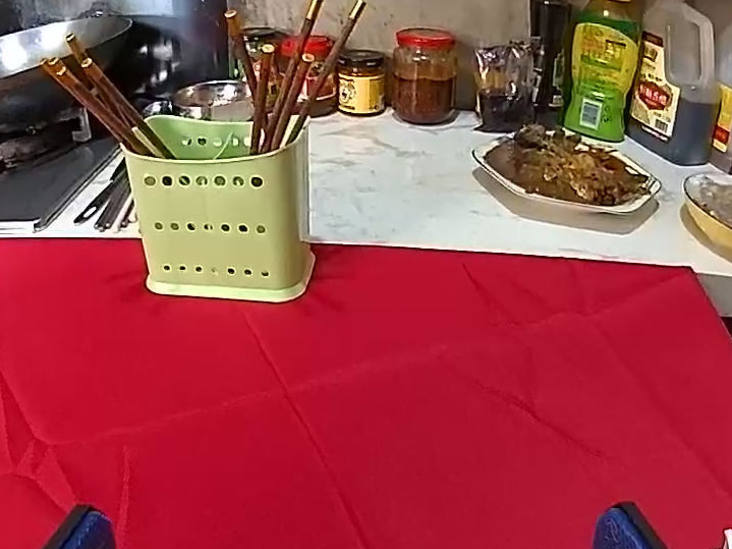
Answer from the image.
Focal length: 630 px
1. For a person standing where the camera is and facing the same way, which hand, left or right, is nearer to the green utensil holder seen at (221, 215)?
left
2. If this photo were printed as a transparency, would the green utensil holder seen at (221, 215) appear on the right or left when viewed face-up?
left
